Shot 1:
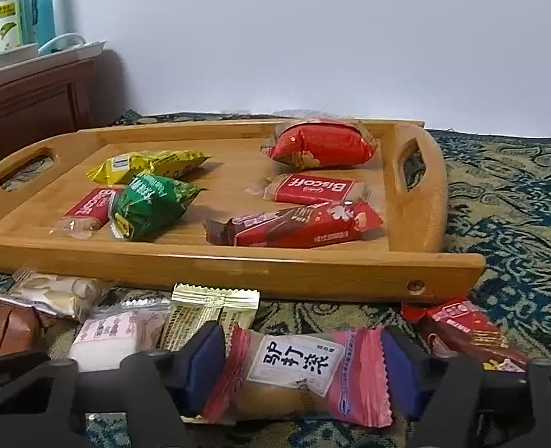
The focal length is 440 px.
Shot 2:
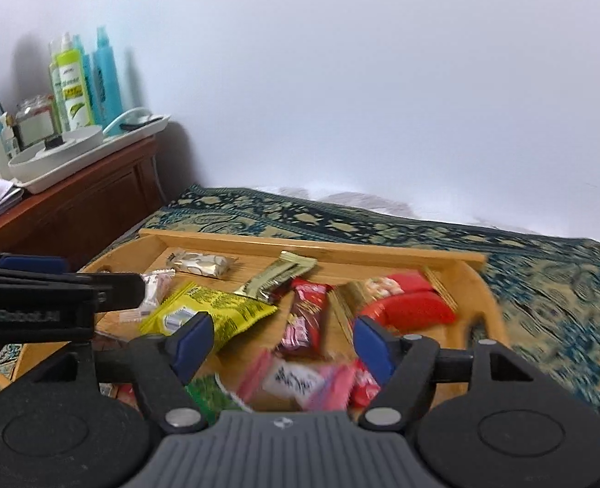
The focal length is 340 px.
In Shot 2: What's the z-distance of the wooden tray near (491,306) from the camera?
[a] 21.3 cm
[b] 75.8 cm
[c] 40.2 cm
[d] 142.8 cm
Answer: a
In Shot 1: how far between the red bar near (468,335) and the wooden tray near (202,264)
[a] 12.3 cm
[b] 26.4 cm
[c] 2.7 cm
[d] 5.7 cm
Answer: a
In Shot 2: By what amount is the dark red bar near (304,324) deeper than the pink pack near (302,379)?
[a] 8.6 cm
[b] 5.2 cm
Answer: b
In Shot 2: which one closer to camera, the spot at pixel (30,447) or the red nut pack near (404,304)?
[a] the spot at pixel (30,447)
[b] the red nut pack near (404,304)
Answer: a
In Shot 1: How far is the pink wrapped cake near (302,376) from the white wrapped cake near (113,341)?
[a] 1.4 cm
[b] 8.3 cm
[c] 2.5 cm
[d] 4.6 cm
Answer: b
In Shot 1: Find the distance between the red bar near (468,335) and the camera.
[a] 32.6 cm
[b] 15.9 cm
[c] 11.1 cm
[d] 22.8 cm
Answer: b
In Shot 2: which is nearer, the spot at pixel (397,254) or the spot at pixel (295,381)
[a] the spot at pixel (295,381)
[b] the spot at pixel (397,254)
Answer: a
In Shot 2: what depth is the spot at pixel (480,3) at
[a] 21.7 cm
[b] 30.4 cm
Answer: b
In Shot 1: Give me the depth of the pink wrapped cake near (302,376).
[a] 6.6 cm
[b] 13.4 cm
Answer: b
